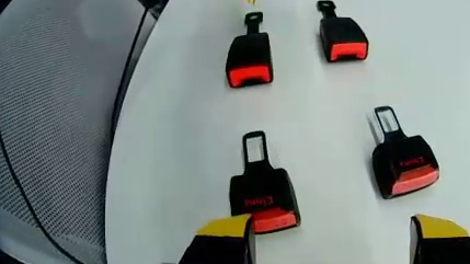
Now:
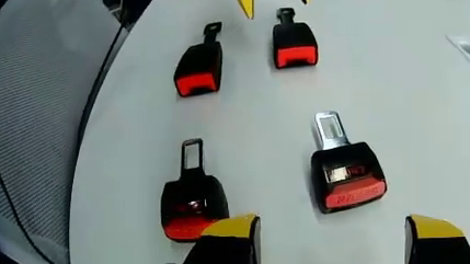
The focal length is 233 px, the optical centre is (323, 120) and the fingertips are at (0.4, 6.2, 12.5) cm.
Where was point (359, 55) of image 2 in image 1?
[401, 51]
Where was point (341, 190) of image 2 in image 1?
[404, 178]
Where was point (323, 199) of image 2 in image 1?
[389, 186]
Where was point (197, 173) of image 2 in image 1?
[263, 166]
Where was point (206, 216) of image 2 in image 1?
[280, 208]
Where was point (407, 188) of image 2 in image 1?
[450, 177]
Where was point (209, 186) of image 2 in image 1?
[278, 179]
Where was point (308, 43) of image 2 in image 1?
[359, 38]
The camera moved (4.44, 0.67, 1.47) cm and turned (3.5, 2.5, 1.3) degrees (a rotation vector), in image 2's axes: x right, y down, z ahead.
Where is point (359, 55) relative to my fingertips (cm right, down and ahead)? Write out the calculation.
Same point in image 1: (401, 51)
Lens distortion: too large to triangulate
Estimated depth ~ 29.0 cm
Right of the camera ~ 4.7 cm
Down from the camera ~ -8.4 cm
From the fingertips = (right, down, depth) - fingertips = (4.7, -8.4, 29.0) - (0.4, 6.2, 12.5) = (4.3, -14.6, 16.5) cm
Would the fingertips close on that exact spot? no
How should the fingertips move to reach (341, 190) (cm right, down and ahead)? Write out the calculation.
Same point in image 1: (404, 178)
Lens distortion: too large to triangulate
Estimated depth ~ 15.3 cm
Right of the camera = (x - centre x) * depth / focal length = (341 - 323) * 15.3 / 233 = 1.2 cm
Down from the camera = (y - centre y) * depth / focal length = (190 - 120) * 15.3 / 233 = 4.6 cm
From the fingertips = (right, down, depth) - fingertips = (1.2, 4.6, 15.3) - (0.4, 6.2, 12.5) = (0.8, -1.6, 2.8) cm
Would the fingertips close on that exact spot? no
